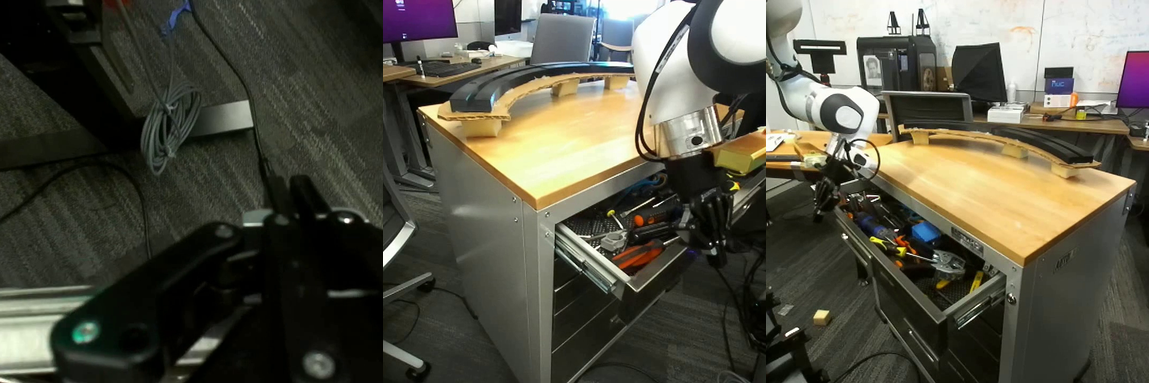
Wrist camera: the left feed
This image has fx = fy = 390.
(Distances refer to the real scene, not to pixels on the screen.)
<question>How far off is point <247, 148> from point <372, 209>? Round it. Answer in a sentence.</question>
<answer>The segment joining point <372, 209> and point <247, 148> has a length of 37 centimeters.</answer>
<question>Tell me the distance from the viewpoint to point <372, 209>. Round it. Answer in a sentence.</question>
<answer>The distance between the lens and point <372, 209> is 99 centimeters.</answer>
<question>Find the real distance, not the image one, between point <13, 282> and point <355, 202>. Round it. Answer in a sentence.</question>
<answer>The 3D distance between point <13, 282> and point <355, 202> comes to 93 centimeters.</answer>
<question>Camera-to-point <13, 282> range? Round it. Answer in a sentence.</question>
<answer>The depth at point <13, 282> is 109 centimeters.</answer>
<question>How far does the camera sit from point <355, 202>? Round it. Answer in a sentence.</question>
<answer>The estimated depth of point <355, 202> from the camera is 100 centimeters.</answer>
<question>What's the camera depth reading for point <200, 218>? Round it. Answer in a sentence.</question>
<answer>The distance between the lens and point <200, 218> is 105 centimeters.</answer>
